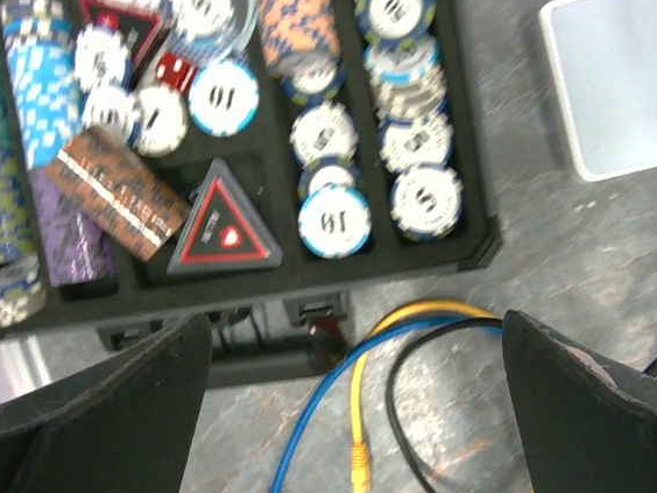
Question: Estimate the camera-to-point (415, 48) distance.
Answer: 27.1 centimeters

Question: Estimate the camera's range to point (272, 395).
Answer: 34.7 centimeters

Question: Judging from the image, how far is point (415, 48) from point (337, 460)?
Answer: 26.5 centimeters

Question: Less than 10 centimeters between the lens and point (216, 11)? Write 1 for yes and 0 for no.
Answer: 0

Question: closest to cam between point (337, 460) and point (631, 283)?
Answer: point (631, 283)

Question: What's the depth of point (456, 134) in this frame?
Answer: 26.6 centimeters

